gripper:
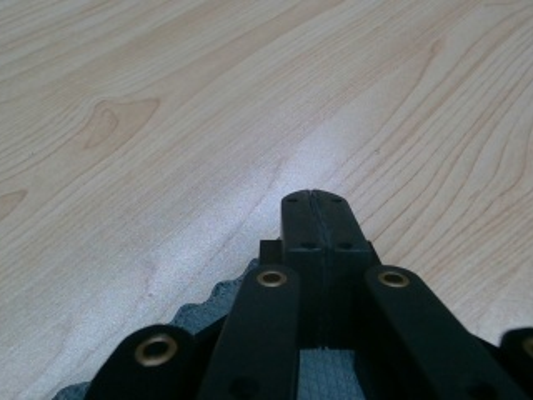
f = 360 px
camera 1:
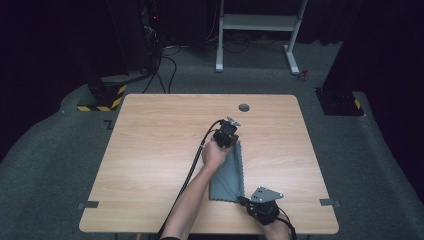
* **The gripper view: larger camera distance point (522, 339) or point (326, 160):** point (326, 160)
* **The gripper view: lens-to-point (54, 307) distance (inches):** 5.0
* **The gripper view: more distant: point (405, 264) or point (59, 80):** point (59, 80)
